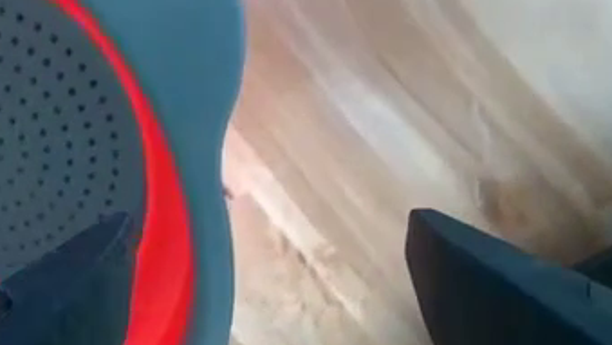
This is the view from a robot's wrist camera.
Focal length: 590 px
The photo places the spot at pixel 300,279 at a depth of 229 mm.
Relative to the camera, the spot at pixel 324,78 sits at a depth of 199 mm.
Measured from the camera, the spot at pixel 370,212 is 218 mm away.
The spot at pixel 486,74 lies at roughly 198 mm from the camera.
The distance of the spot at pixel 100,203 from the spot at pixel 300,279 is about 82 mm.
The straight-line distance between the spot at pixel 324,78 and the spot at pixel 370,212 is 52 mm.
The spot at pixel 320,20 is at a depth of 191 mm.
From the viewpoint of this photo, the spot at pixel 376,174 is 212 mm away.
